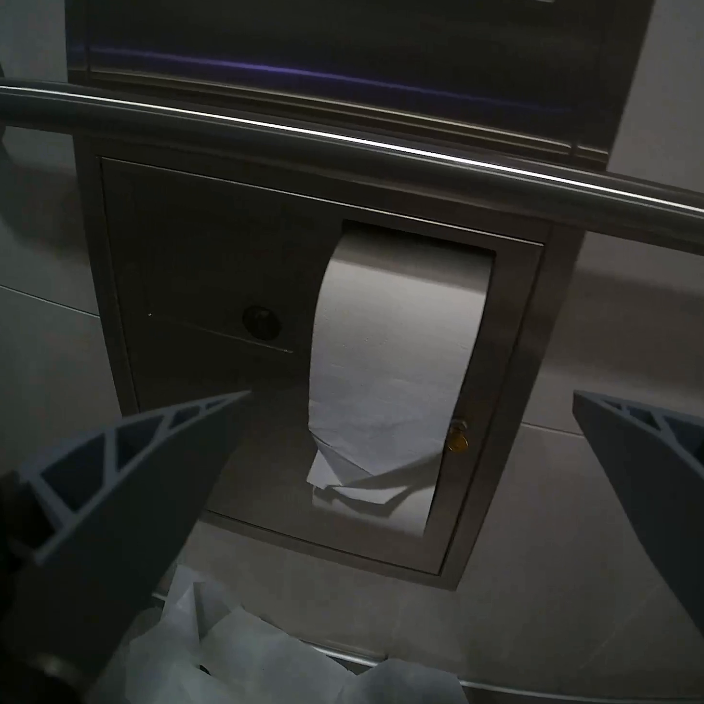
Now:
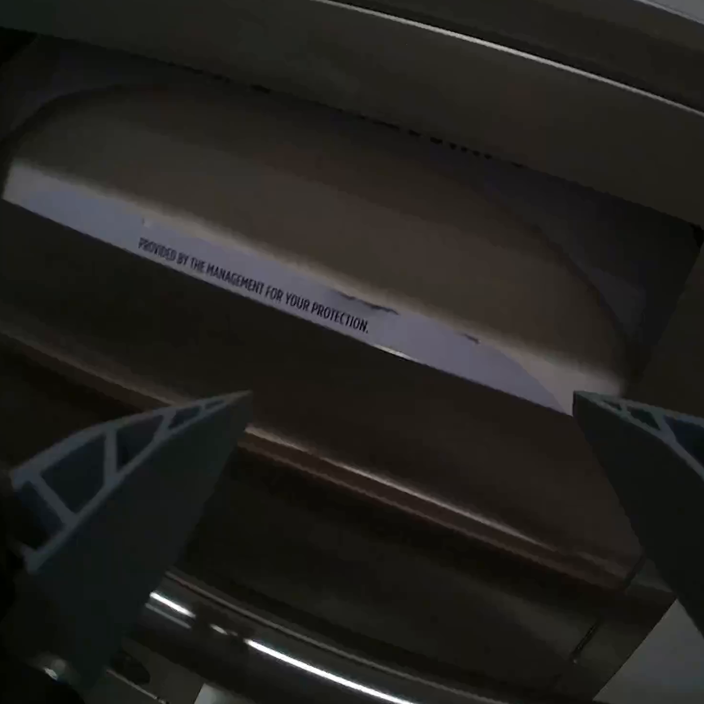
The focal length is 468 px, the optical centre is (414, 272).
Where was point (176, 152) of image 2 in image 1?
out of view
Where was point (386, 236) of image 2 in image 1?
out of view
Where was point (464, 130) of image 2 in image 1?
out of view
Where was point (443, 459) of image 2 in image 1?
[462, 50]
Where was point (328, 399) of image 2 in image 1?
[390, 28]
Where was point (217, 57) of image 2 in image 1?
out of view
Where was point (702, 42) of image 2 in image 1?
out of view
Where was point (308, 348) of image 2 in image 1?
out of view
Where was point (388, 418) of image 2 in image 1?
[427, 31]
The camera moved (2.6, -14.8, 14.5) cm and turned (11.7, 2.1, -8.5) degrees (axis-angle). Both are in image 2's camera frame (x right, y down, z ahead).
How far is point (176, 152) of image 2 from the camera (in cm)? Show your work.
In image 1: out of view, so can't triangulate
Estimated depth ≈ 19.0 cm
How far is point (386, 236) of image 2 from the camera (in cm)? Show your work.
In image 1: out of view, so can't triangulate
Estimated depth ≈ 18.6 cm
